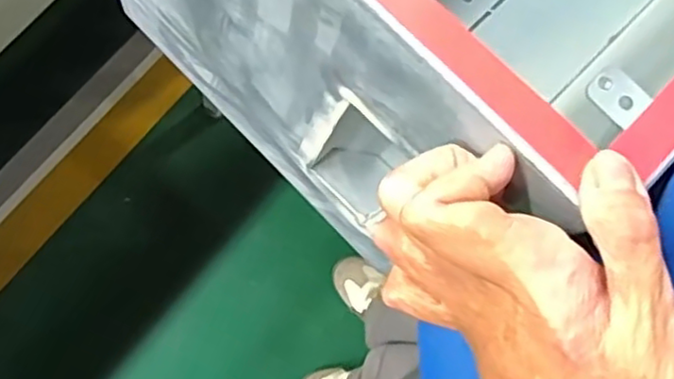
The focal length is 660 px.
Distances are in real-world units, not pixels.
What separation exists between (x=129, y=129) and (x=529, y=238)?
1.045 m

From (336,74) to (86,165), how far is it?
95.9 cm

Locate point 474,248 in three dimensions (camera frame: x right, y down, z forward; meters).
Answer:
(0.042, 0.018, 0.218)

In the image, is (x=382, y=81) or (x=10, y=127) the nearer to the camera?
(x=382, y=81)

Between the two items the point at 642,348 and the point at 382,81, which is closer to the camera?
the point at 642,348

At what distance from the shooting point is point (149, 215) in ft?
3.887

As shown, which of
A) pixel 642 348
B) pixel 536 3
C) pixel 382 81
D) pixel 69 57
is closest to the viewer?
pixel 642 348

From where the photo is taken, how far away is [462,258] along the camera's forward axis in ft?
0.724

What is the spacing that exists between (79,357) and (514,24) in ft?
3.016

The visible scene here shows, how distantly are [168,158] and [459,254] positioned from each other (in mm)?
1034

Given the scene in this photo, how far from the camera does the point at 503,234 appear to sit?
0.217 meters

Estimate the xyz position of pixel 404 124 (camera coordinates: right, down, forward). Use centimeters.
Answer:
(2.7, -2.7, 28.2)

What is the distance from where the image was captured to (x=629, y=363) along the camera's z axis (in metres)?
0.212

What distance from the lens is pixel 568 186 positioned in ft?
0.755

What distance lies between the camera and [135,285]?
1.171 metres

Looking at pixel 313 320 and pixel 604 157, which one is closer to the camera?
pixel 604 157

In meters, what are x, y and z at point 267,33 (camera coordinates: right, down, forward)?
(-0.035, -0.077, 0.319)

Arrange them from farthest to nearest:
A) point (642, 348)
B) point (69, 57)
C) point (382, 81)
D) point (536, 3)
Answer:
point (69, 57) → point (536, 3) → point (382, 81) → point (642, 348)

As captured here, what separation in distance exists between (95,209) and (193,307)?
256mm

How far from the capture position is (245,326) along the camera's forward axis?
48.04 inches

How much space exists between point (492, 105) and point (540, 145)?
2.0 centimetres

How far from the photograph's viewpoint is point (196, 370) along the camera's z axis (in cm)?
119.3

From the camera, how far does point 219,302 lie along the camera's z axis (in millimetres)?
1213
